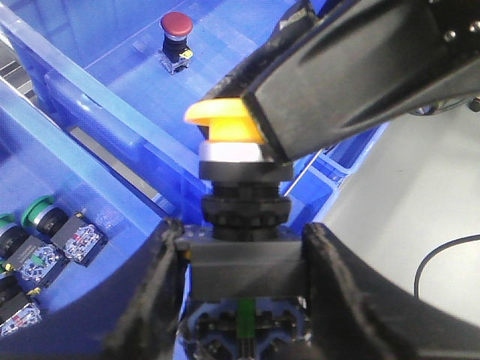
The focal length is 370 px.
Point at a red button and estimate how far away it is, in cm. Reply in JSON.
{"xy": [177, 24], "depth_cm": 46.5}
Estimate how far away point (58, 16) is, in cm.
39.8
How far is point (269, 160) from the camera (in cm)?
10.6
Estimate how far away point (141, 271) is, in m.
0.087
